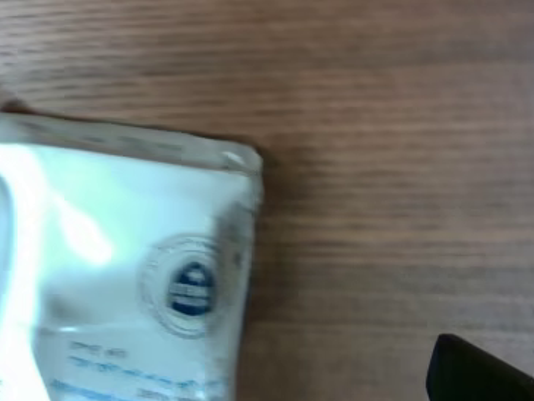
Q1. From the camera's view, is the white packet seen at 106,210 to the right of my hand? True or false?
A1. false

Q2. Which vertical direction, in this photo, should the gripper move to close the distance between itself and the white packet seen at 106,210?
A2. up

